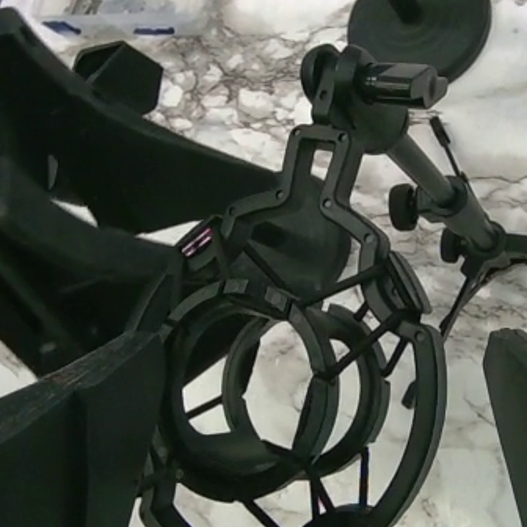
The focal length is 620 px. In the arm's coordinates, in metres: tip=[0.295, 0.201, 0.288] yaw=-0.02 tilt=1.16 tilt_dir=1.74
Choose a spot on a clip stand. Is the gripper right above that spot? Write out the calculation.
Clip stand: at (424, 11)
Spot straight below the gripper: (510, 387)
Error right in the image ~ -0.036 m
Error up in the image ~ 0.268 m
Image right, in the arm's axes = (cos(yaw), sin(yaw)) = (cos(-0.02), sin(-0.02)) = (1.000, -0.020)
Image up, in the arm's axes = (-sin(yaw), cos(yaw)) = (0.020, 1.000)
Move = error right * image right + error up * image up = -0.036 * (1.000, -0.020) + 0.268 * (0.020, 1.000) = (-0.031, 0.269) m
Target = tip + move = (0.295, 0.201) + (-0.031, 0.269) = (0.264, 0.470) m
Length of the move = sqrt((-0.031)**2 + 0.269**2) = 0.271 m
Lined up (within 0.02 m)? 0.271 >= 0.02, so no
